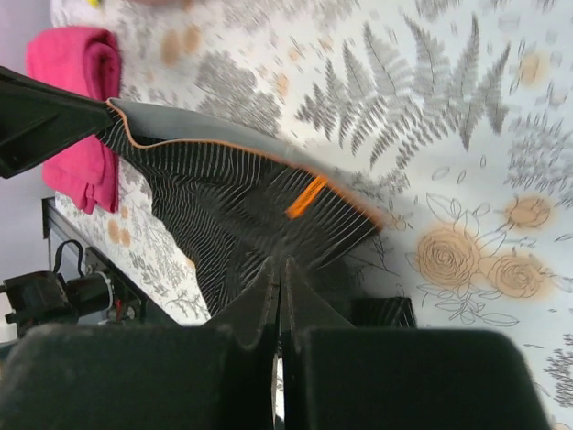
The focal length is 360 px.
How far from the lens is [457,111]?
0.743 feet

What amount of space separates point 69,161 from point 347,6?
0.493 m

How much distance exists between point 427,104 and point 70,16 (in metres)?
0.600

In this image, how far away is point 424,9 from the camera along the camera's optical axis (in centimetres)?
23.1

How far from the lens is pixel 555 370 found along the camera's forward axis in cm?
21.1

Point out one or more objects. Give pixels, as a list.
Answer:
- underwear [220,200]

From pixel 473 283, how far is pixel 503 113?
0.352ft

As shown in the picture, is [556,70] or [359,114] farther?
[359,114]

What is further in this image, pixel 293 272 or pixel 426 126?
pixel 426 126

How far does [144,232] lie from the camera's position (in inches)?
19.83

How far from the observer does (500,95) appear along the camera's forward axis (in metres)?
0.211

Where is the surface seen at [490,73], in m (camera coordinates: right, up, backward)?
(0.120, 0.084, -0.212)

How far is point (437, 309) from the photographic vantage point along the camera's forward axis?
25.1cm

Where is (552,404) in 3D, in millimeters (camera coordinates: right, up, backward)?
(159, -114, -214)

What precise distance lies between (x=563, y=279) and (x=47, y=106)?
1.144 feet

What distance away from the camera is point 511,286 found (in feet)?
0.722

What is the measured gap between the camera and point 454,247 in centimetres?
23.9
